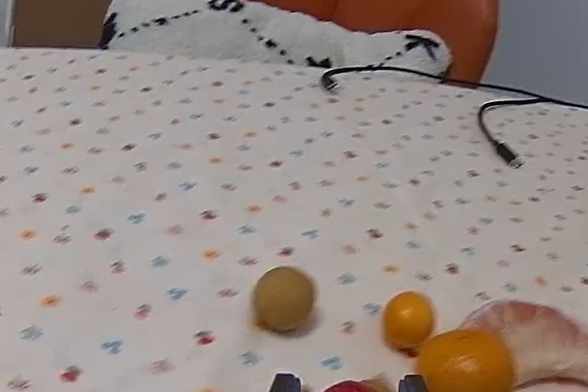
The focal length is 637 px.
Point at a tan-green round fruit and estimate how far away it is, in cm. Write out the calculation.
Pixel: (285, 300)
Opposite edges: (283, 266), (283, 333)
Apparent size = 333 - 266 = 67 px
Physical size: about 2.8 cm
Distance from the camera = focal length * physical size / apparent size = 637 * 2.8 / 67 = 26.6 cm
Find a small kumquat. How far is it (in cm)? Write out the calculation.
Pixel: (408, 320)
Opposite edges: (387, 344), (427, 297)
Apparent size = sqrt((427 - 387)^2 + (344 - 297)^2) = 62 px
Physical size: about 2.6 cm
Distance from the camera = focal length * physical size / apparent size = 637 * 2.6 / 62 = 26.7 cm
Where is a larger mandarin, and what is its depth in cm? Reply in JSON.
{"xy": [466, 371], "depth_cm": 23.1}
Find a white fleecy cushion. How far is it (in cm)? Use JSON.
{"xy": [275, 26], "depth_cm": 81.6}
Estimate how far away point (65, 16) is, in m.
1.405
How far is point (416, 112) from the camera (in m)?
0.502
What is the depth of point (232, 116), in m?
0.418
